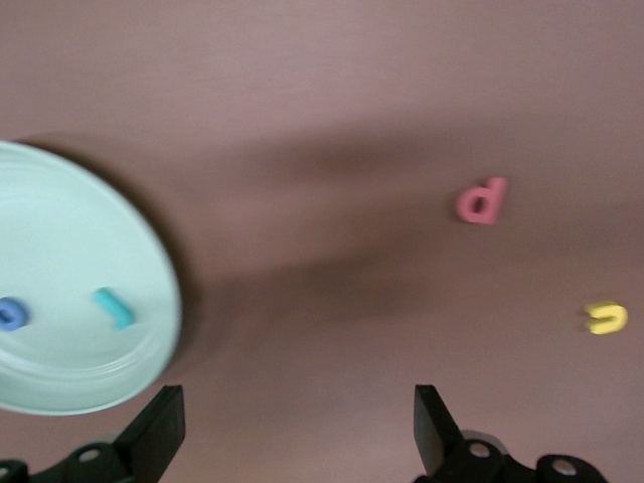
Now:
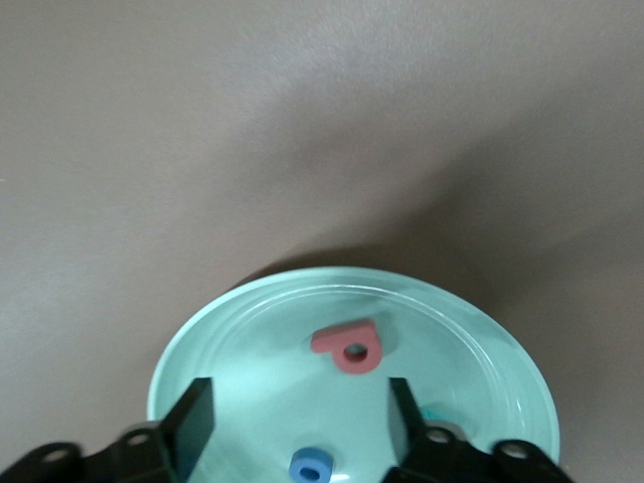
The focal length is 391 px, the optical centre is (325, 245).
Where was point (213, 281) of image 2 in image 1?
out of view
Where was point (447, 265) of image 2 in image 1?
[146, 191]
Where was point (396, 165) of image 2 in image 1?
[124, 108]
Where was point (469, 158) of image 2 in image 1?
[173, 123]
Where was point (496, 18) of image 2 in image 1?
[205, 40]
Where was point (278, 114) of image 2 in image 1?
[44, 35]
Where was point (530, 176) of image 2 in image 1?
[210, 150]
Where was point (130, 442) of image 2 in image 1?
on the gripper
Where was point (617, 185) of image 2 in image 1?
[260, 177]
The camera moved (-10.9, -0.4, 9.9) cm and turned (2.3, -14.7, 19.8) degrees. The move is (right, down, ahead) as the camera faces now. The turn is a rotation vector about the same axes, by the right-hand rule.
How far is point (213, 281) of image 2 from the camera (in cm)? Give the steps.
Same point in image 1: out of view, so can't triangulate
Depth: about 19.3 cm
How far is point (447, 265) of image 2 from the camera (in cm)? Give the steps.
Same point in image 1: (146, 191)
Lens distortion: small
Without the rotation = (146, 191) rotated by (-2.3, 14.7, -19.8) degrees = (251, 253)
Parallax in x = 251 - 447 = -196 px
Pixels from centre = 251 - 325 = -74 px
Depth = (focal length * move right - pixels from centre * move ahead) / parallax = (391 * (-10.9) - (-74) * 9.9) / (-196) = (-4261.9 - (-732.6)) / (-196) = -3529.3 / (-196) = 18.0 cm
